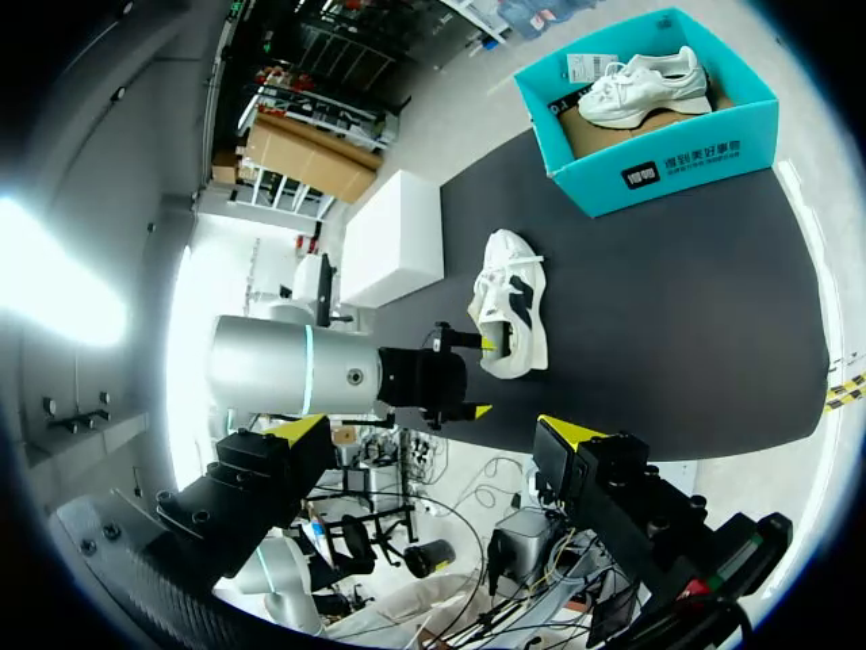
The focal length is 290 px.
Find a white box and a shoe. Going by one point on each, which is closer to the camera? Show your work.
White box: at (393, 249), depth ≈ 67.5 cm
Shoe: at (509, 283), depth ≈ 48.4 cm
Compare the depths: 48.4 < 67.5
Closer to the camera: shoe
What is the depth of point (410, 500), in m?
1.946
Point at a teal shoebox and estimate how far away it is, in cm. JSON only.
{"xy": [609, 169], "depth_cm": 29.9}
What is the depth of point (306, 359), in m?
0.245
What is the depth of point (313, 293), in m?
1.783
